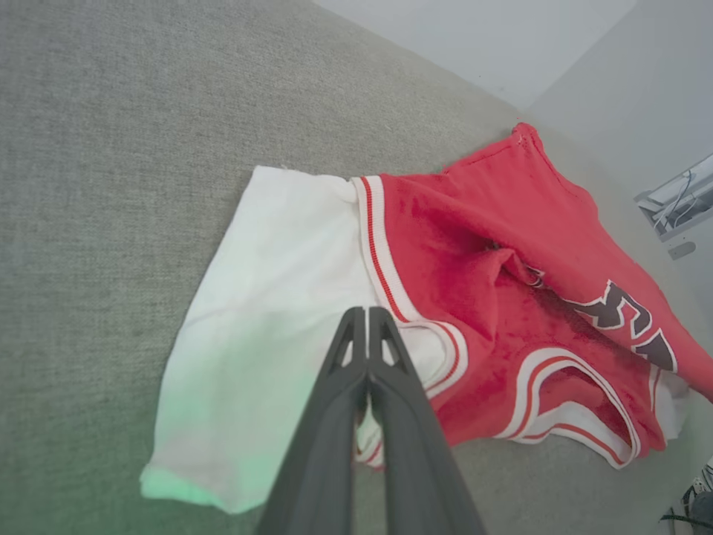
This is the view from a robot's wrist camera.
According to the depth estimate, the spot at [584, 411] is 213 mm from the camera.
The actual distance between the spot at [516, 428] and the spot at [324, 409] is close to 133 mm.
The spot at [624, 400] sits 232 mm from the camera.
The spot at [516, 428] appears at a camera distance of 166 mm.
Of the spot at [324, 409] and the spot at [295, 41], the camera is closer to the spot at [324, 409].
